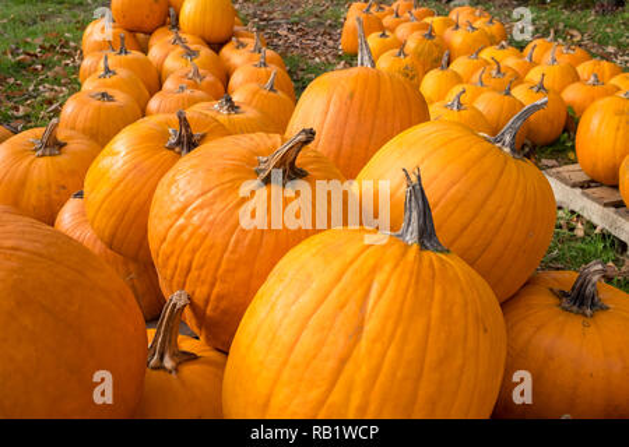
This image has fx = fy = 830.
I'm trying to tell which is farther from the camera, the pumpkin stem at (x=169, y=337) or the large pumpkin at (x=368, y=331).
pumpkin stem
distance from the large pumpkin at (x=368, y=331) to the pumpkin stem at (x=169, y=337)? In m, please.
0.311
